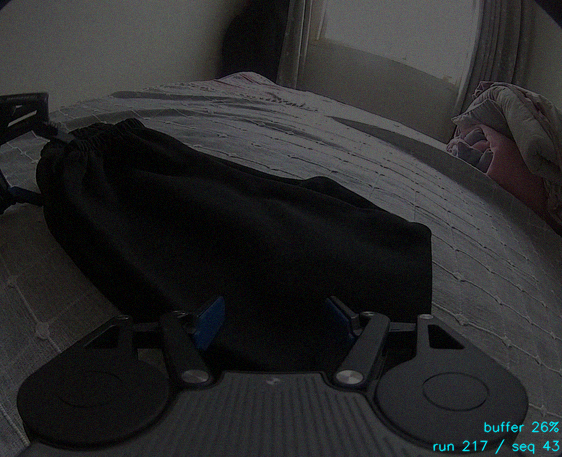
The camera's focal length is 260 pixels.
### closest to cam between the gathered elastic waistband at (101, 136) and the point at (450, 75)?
the gathered elastic waistband at (101, 136)

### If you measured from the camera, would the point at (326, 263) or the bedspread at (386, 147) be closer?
the point at (326, 263)

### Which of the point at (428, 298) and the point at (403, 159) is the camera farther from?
the point at (403, 159)

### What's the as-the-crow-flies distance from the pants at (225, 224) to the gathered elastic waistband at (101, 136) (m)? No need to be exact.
around 0.21 metres

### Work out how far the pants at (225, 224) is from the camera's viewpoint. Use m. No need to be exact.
around 0.21 metres

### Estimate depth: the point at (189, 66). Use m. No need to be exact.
around 1.57 metres

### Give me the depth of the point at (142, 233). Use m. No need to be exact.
around 0.18 metres

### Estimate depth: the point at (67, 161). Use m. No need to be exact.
around 0.20 metres

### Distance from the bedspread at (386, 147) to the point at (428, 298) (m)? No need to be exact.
around 0.56 metres

